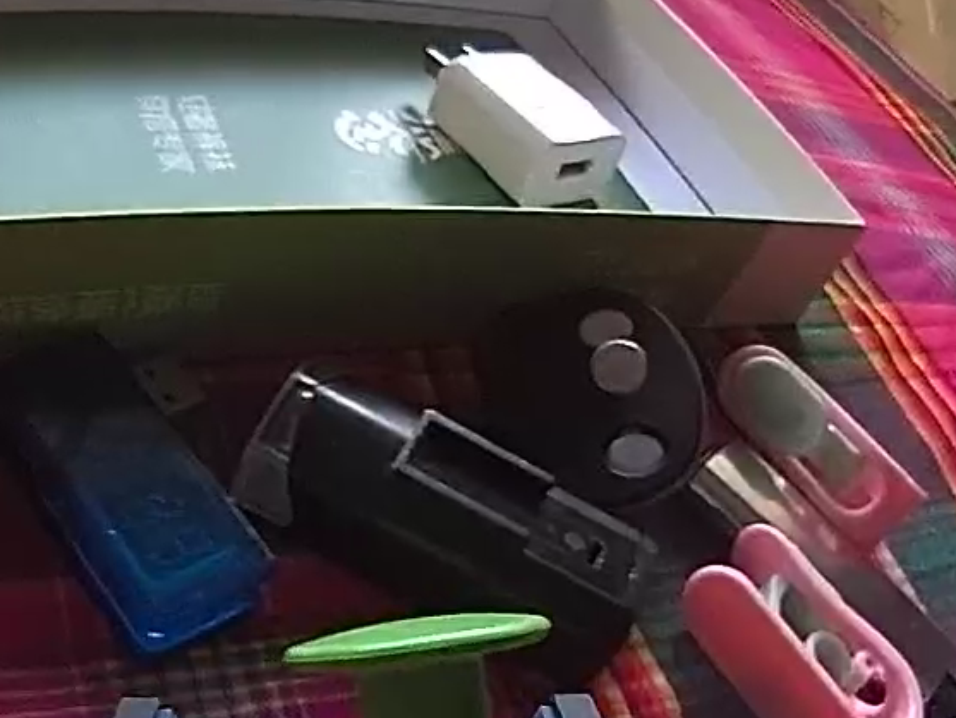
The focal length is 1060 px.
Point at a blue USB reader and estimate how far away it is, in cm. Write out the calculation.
Location: (138, 516)
Edge pixels: (55, 535), (192, 449)
Apparent span = √((192 - 55)² + (535 - 449)²) = 162 px
Real span ≈ 2.4 cm
Distance from the camera = focal length × real span / apparent span = 1060 × 2.4 / 162 = 15.7 cm
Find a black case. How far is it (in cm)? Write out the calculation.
Location: (455, 498)
Edge pixels: (261, 425), (636, 620)
Apparent span = √((636 - 261)² + (620 - 425)²) = 423 px
Real span ≈ 6.5 cm
Distance from the camera = focal length × real span / apparent span = 1060 × 6.5 / 423 = 16.3 cm
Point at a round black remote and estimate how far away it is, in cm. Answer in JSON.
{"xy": [610, 395], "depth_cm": 19.0}
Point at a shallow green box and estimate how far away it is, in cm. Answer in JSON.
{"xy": [181, 292], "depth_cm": 17.3}
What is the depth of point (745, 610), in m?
0.171
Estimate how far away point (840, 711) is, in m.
0.158
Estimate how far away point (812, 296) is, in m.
0.249
